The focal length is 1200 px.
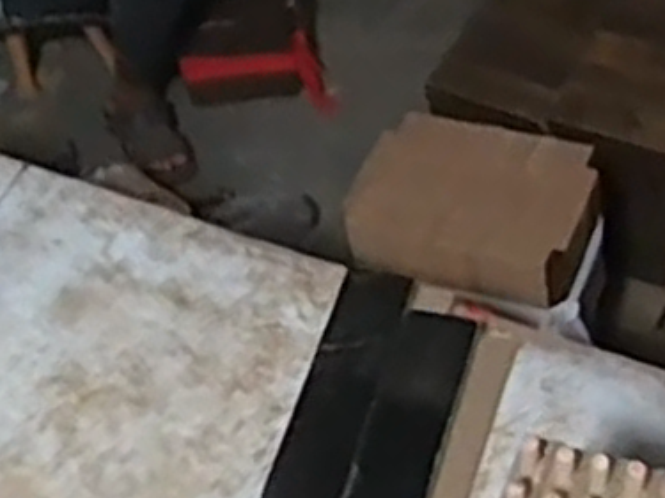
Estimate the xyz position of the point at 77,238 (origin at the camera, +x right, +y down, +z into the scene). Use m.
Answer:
(-0.215, -0.008, 1.028)

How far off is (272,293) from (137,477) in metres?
0.193

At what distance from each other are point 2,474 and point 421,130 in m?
0.728

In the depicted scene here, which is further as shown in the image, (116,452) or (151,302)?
(151,302)

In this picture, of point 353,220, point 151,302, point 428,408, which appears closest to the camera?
point 428,408

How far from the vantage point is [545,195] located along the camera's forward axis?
1.336 m

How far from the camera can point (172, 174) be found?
2269 mm

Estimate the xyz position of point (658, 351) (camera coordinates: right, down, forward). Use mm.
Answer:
(485, 153, 1762)

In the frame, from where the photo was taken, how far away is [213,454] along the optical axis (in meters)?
0.847

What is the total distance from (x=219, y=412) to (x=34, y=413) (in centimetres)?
13.6

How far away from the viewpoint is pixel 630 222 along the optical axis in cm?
168.8

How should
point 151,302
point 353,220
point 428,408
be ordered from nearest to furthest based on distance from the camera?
1. point 428,408
2. point 151,302
3. point 353,220

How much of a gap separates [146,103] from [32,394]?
1.389 metres

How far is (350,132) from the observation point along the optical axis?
241.3cm

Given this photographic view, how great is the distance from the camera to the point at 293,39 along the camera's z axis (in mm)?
2370

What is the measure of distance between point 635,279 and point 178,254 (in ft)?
3.080

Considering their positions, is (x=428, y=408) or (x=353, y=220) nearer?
(x=428, y=408)

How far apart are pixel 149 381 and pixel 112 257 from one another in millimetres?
146

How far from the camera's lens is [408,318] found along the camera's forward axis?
87.8 cm

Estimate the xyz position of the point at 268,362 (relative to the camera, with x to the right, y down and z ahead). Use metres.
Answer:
(-0.048, 0.086, 0.905)

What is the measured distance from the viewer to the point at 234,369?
0.906 meters

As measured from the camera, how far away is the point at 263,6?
91.52 inches
